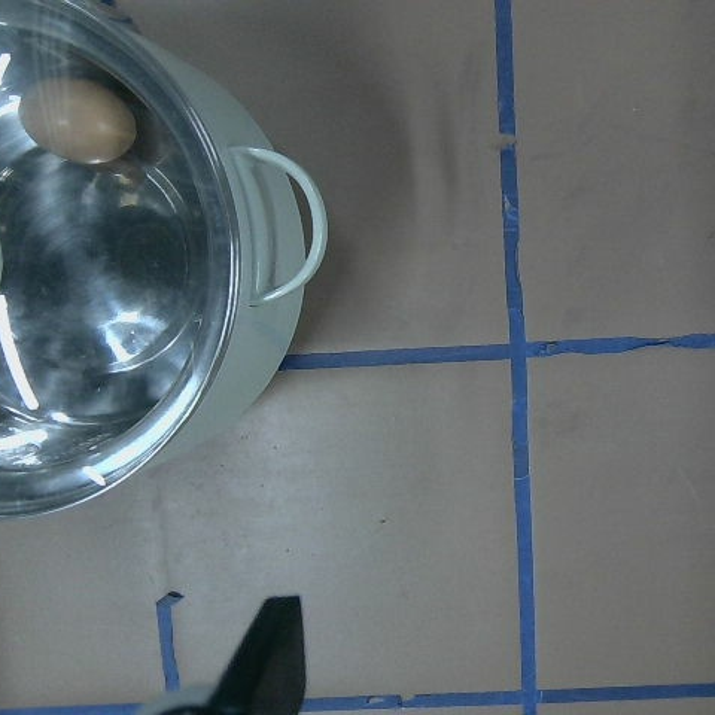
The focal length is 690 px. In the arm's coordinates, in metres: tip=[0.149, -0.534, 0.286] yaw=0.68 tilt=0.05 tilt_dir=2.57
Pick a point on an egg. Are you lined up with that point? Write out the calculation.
Egg: at (75, 118)
Where the gripper would land: (485, 420)
Offset right in the picture: about -0.211 m
Offset up in the picture: about 0.176 m
Picture right, in the arm's axes = (cos(yaw), sin(yaw)) = (cos(0.68), sin(0.68)) = (0.778, 0.629)
Picture up, in the arm's axes = (-sin(yaw), cos(yaw)) = (-0.629, 0.778)
Move = offset right * picture right + offset up * picture up = -0.211 * (0.778, 0.629) + 0.176 * (-0.629, 0.778) = (-0.275, 0.004) m
Goal = tip + move = (0.149, -0.534) + (-0.275, 0.004) = (-0.126, -0.530) m
Length of the move = sqrt((-0.275)^2 + 0.004^2) = 0.275 m
Lined up (within 0.02 m)? 0.275 >= 0.02, so no
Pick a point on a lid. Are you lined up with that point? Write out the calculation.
Lid: at (107, 268)
Where the gripper would land: (485, 420)
Offset right in the picture: about -0.215 m
Offset up in the picture: about 0.101 m
Picture right, in the arm's axes = (cos(yaw), sin(yaw)) = (cos(0.68), sin(0.68)) = (0.778, 0.629)
Picture up, in the arm's axes = (-sin(yaw), cos(yaw)) = (-0.629, 0.778)
Move = offset right * picture right + offset up * picture up = -0.215 * (0.778, 0.629) + 0.101 * (-0.629, 0.778) = (-0.231, -0.057) m
Goal = tip + move = (0.149, -0.534) + (-0.231, -0.057) = (-0.082, -0.591) m
Length of the move = sqrt((-0.231)^2 + (-0.057)^2) = 0.238 m
Lined up (within 0.02 m)? 0.238 >= 0.02, so no
